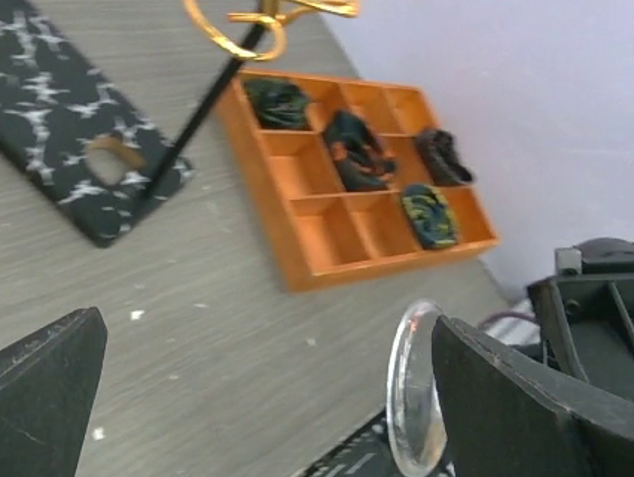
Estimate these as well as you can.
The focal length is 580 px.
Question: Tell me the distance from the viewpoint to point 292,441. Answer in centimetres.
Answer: 52.6 cm

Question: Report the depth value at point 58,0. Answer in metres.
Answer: 0.615 m

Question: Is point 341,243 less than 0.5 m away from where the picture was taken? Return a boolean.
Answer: false

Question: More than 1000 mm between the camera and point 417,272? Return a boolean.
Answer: false

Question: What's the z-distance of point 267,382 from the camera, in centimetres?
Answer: 54.0 cm

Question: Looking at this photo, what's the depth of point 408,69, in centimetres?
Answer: 90.6 cm

